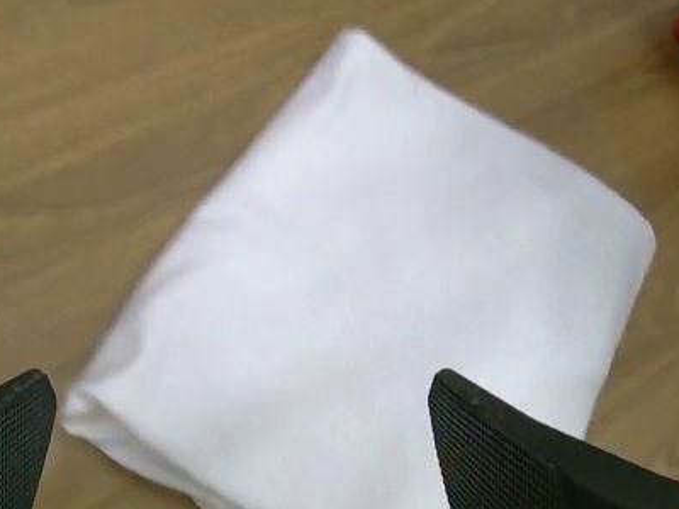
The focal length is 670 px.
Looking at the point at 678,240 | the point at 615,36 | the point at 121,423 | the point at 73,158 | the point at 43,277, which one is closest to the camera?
the point at 121,423

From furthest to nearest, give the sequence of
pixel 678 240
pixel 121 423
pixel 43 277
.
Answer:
pixel 678 240, pixel 43 277, pixel 121 423

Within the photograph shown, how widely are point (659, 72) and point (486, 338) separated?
0.940 feet

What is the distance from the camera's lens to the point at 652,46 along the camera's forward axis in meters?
0.513

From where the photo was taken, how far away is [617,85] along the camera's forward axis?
48.4 cm

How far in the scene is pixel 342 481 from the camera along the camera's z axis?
11.33 inches

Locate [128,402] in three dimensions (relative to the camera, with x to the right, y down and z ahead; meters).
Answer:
(-0.088, 0.062, 0.266)

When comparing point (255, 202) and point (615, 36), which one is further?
point (615, 36)

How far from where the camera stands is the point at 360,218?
34.6cm

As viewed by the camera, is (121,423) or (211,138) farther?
(211,138)

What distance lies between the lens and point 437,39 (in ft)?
1.429

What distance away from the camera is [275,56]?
383 millimetres

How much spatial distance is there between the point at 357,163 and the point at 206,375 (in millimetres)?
142

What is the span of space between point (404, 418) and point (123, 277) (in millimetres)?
147

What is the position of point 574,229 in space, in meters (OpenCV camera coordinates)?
(0.124, -0.013, 0.371)

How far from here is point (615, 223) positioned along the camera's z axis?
380mm

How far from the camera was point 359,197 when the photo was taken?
0.350 m

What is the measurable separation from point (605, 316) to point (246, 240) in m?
0.194

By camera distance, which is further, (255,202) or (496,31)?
(496,31)

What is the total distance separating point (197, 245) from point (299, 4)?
0.178m

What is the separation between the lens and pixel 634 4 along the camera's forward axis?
1.713 feet

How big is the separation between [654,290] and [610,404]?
8.6cm

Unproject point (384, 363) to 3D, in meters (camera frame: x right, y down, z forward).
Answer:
(0.021, 0.052, 0.315)
